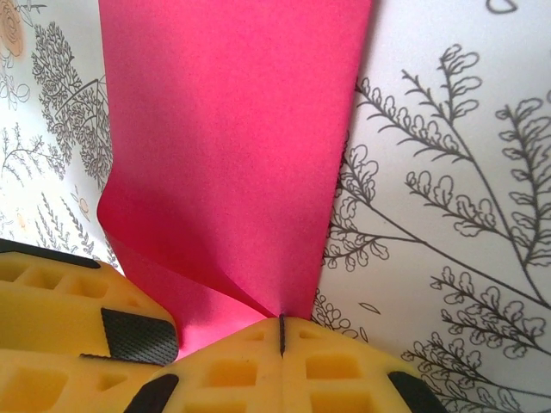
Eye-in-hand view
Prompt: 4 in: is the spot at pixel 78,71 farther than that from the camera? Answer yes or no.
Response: yes

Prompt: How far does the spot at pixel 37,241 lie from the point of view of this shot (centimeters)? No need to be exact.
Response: 23

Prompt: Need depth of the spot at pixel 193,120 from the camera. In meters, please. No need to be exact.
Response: 0.09

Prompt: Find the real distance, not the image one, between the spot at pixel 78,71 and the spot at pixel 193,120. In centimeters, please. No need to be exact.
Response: 7

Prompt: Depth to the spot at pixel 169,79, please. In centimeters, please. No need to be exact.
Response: 9

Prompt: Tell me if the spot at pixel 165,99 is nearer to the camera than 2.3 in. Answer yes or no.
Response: no

